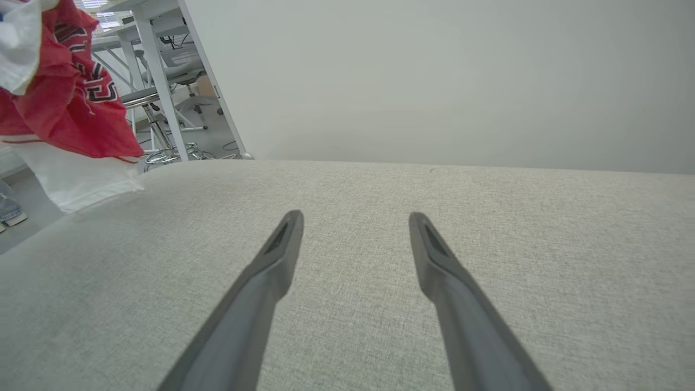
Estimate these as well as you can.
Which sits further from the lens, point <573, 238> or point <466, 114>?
point <466, 114>

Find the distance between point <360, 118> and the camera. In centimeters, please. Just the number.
60.5

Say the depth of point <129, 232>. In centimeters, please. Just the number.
33.2

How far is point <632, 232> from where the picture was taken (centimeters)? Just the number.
20.6

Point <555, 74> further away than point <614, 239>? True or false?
True

